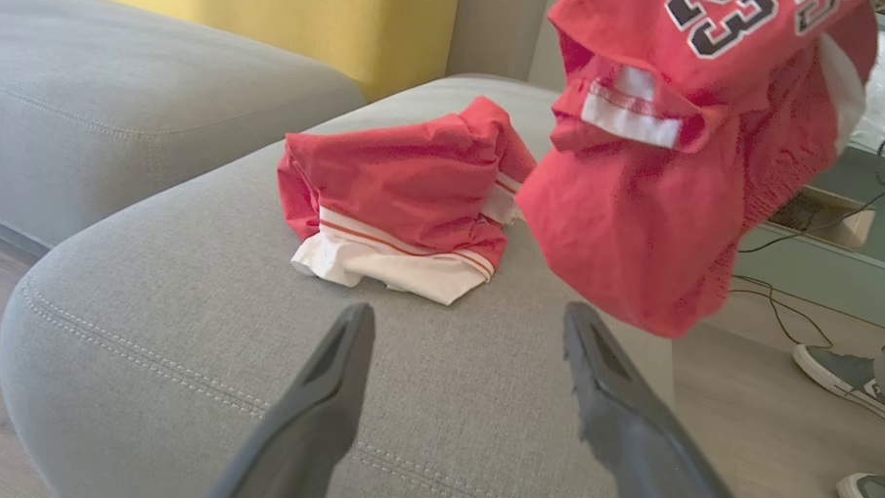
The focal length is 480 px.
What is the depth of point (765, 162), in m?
0.21
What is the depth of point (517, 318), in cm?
37.6
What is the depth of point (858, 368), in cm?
95.1
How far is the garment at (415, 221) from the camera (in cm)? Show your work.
Actual span ≈ 13.0 cm
Opposite edges: (397, 127), (430, 298)
Span in pixels = √((430 - 397)² + (298 - 127)²) = 174 px
Distance from the camera = focal length × actual span / span in pixels = 480 × 13.0 / 174 = 35.9 cm
